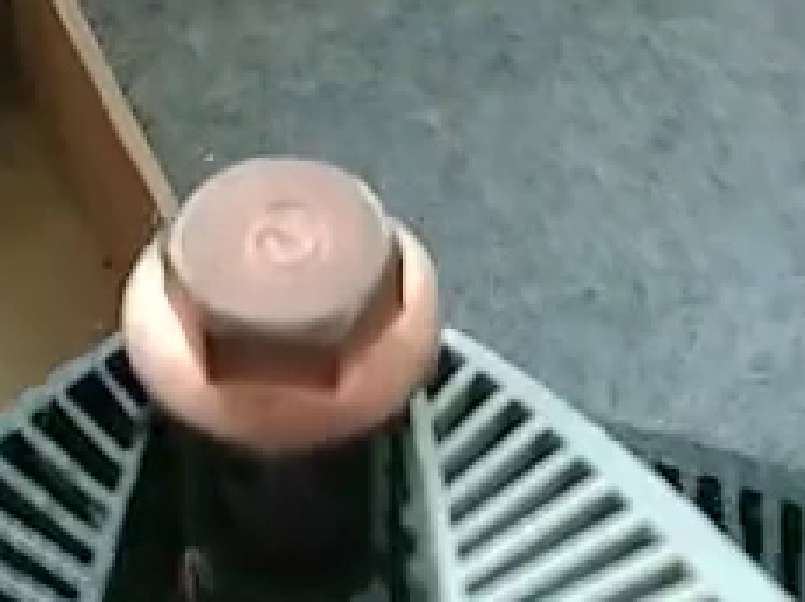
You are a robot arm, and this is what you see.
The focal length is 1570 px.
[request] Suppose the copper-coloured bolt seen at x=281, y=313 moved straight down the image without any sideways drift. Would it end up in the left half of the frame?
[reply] yes
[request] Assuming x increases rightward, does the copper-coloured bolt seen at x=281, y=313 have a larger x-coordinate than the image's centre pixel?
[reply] no
